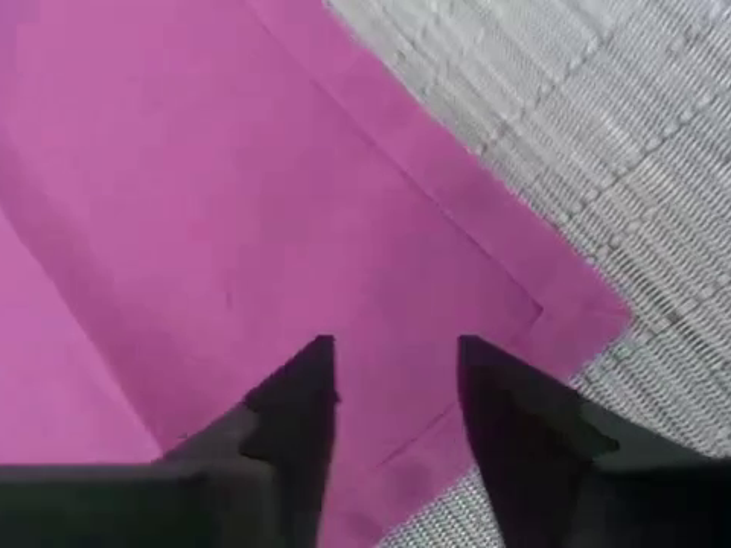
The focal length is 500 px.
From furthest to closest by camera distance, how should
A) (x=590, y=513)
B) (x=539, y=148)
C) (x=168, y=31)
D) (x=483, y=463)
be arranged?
(x=168, y=31)
(x=539, y=148)
(x=483, y=463)
(x=590, y=513)

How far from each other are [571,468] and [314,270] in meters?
0.081

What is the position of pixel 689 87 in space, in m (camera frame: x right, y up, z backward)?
(0.068, 0.039, -0.104)

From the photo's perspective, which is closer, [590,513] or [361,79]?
[590,513]

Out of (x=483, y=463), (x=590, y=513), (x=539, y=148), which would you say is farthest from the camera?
(x=539, y=148)

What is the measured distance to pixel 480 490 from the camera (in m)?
0.118

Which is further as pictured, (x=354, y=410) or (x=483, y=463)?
(x=354, y=410)

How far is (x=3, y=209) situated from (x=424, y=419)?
0.485 ft

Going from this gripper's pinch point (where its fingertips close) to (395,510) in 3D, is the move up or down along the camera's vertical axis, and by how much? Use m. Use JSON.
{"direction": "down", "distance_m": 0.041}

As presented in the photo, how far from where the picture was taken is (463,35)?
4.58 inches

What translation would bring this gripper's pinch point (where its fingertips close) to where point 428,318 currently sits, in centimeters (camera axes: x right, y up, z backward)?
(0.8, 0.8, -1.2)

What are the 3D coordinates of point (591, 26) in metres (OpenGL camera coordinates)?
(0.050, 0.054, -0.109)

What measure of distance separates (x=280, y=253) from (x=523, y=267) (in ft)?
0.200

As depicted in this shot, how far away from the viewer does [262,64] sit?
132 mm

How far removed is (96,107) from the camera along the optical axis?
146 millimetres

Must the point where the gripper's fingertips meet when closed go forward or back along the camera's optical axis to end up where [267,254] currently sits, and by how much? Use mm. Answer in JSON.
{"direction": "forward", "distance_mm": 23}

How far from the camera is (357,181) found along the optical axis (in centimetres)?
12.5

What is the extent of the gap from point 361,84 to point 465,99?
0.026 meters

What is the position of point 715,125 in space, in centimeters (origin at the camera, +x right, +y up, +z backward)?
(7.2, 3.1, -10.3)

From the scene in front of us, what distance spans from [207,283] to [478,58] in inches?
3.56

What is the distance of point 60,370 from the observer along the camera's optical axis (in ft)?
0.497

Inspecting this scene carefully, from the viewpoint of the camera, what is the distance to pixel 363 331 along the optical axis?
125mm

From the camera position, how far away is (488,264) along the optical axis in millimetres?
117

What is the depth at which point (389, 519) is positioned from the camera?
0.124 metres

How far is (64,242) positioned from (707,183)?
0.560 feet

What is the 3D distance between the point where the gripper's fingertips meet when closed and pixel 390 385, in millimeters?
17
